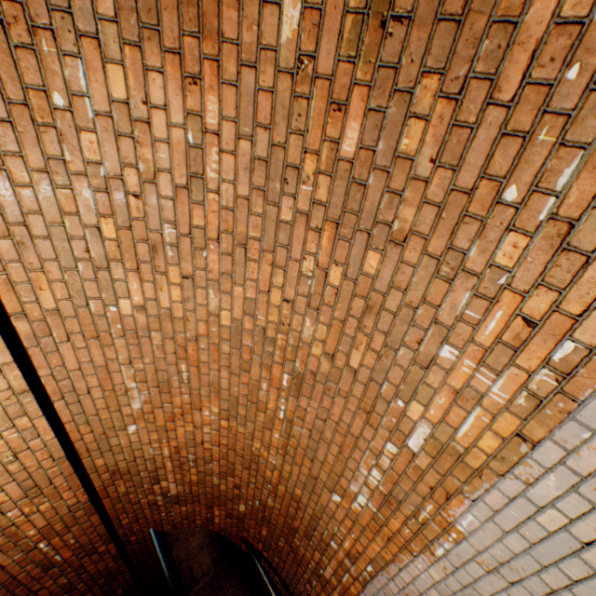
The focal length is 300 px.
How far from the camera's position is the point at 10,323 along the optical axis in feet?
6.64

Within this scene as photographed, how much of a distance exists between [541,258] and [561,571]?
1564 millimetres

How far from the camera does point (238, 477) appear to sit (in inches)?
143

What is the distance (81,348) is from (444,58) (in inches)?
114

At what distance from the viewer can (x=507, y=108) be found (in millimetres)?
1092

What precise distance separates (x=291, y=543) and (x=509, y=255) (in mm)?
4408

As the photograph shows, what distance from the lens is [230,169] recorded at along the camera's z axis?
1690 mm

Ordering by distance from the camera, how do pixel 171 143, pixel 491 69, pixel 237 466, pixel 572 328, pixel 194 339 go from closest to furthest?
pixel 491 69, pixel 572 328, pixel 171 143, pixel 194 339, pixel 237 466

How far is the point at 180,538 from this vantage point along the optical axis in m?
4.57

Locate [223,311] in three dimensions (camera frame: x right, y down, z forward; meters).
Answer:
(-0.56, 0.10, 2.26)

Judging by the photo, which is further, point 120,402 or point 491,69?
point 120,402

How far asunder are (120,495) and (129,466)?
0.65 m

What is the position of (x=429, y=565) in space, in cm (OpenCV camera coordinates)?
(95, 194, 215)

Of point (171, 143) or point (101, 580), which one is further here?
point (101, 580)

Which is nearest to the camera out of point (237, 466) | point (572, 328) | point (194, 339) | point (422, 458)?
point (572, 328)

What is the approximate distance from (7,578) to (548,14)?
6.01 m

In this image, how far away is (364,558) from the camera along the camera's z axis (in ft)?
9.11

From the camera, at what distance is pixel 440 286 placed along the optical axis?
1.47 metres

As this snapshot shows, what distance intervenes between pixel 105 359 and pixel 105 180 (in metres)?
1.49

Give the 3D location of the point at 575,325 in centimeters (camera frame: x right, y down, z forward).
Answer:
(107, 11, 115)

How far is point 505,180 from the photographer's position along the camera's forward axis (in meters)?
1.17

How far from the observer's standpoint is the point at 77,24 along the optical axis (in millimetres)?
1352

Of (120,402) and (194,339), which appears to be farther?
(120,402)
